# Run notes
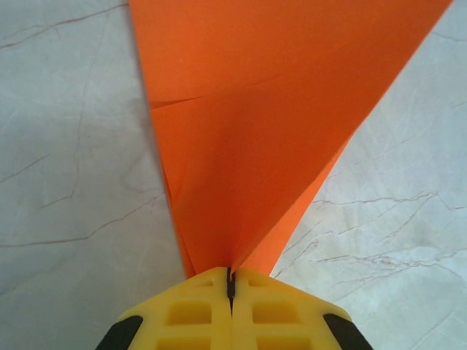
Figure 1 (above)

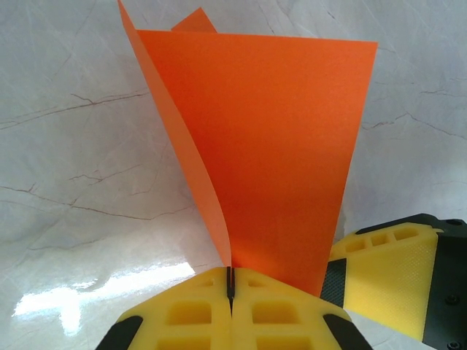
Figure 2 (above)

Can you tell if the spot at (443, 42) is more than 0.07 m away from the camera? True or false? True.
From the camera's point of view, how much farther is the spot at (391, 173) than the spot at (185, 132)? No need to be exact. 0.06 m.
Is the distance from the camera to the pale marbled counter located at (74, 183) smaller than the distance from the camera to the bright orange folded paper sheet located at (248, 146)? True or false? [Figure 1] True.
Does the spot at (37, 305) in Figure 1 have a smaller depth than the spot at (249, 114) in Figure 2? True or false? True.
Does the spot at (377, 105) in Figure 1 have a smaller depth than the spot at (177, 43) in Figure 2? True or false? False.
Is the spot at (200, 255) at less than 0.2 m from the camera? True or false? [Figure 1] True.
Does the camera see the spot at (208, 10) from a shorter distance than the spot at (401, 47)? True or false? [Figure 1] True.
